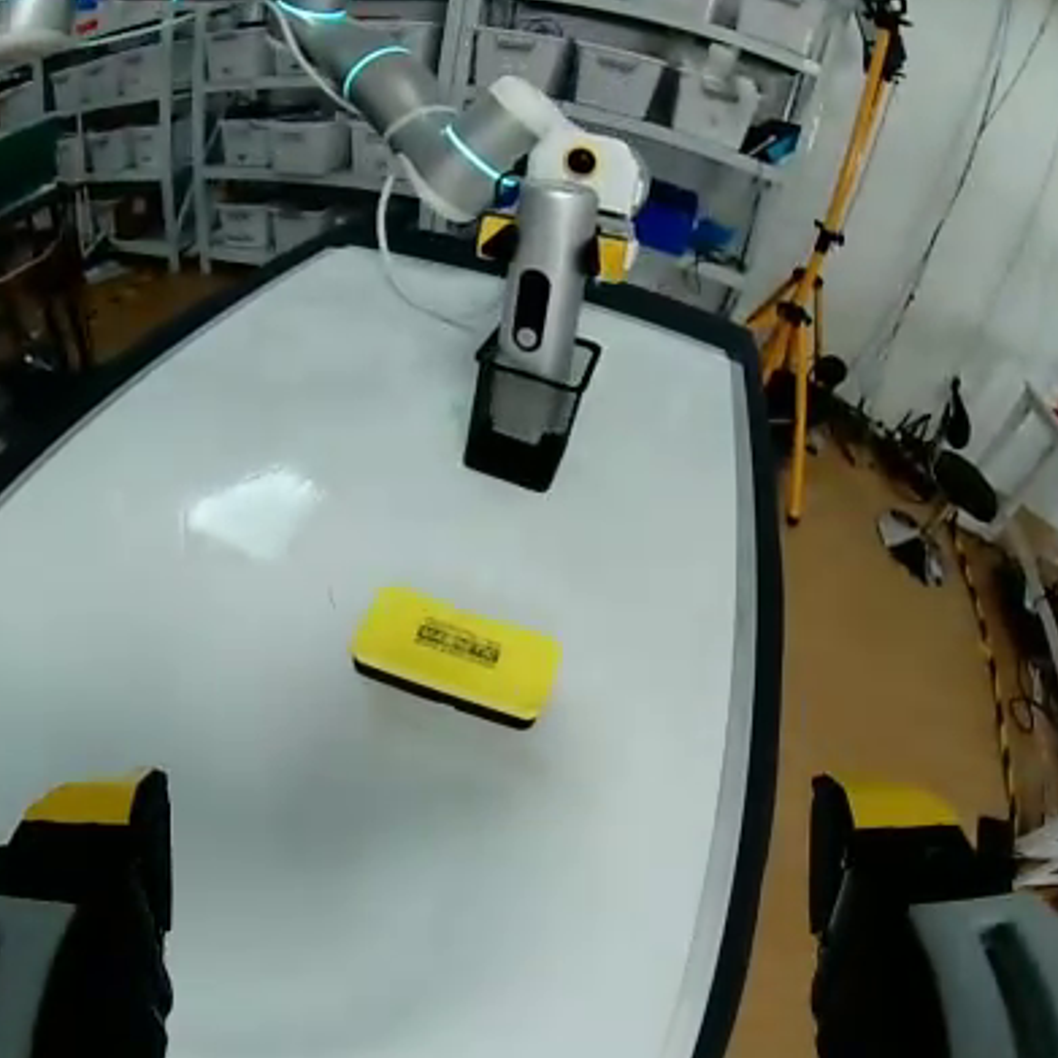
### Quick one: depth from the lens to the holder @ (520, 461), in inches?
about 16.7 in

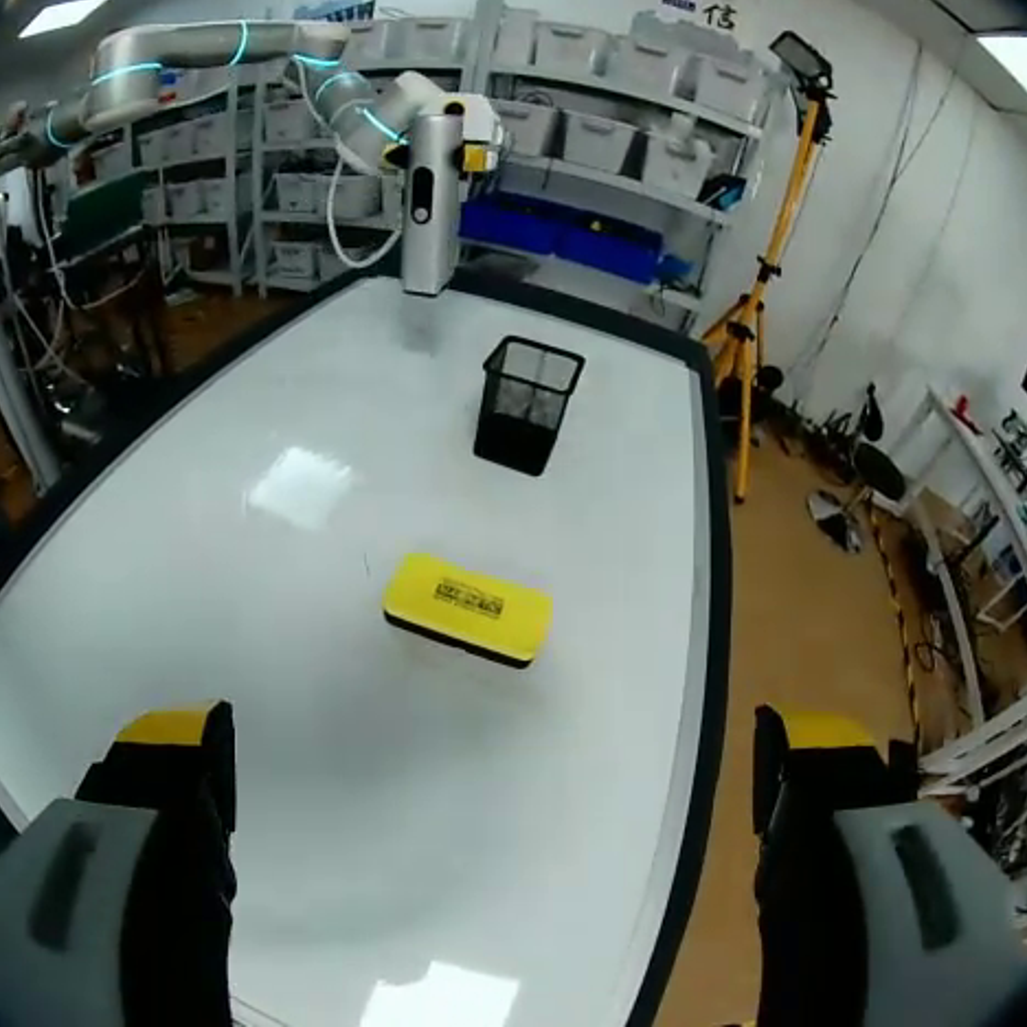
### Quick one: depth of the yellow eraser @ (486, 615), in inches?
about 11.8 in

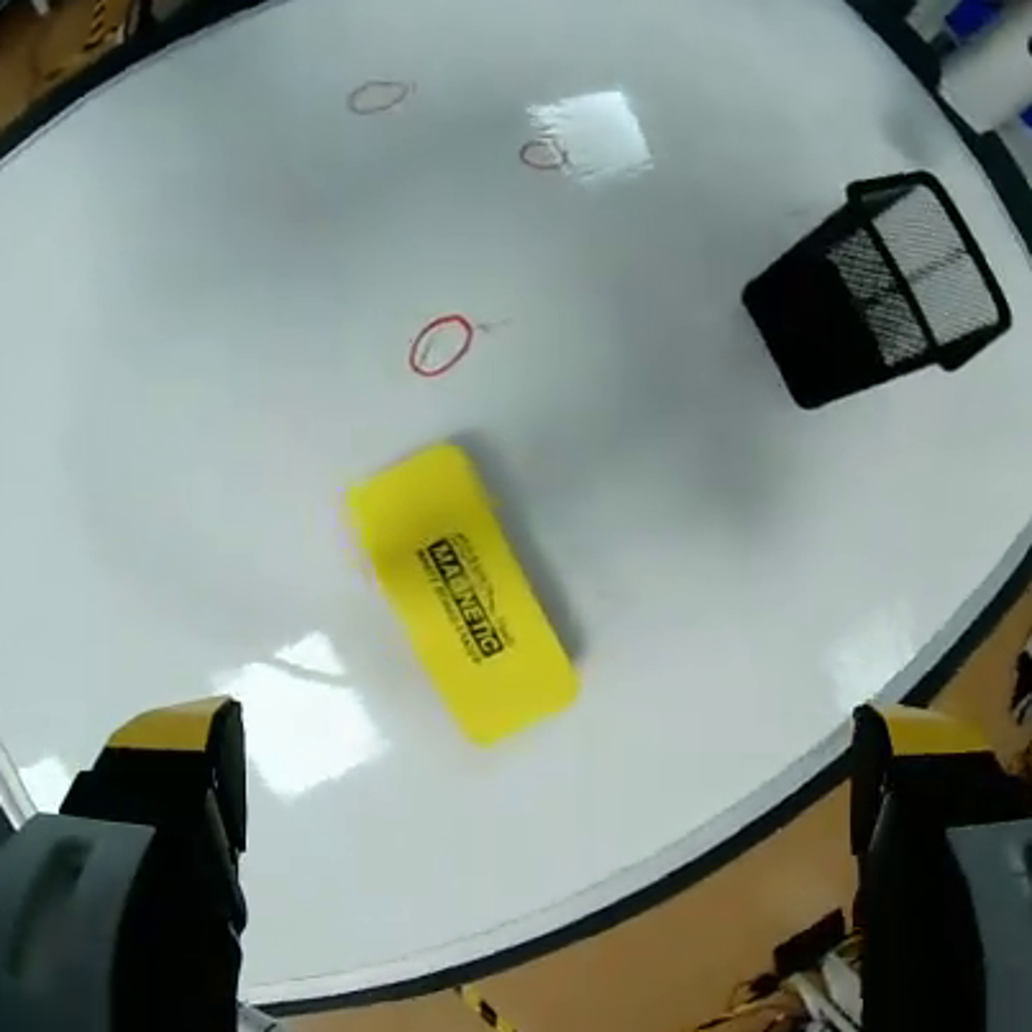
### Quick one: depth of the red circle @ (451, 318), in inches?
about 8.9 in

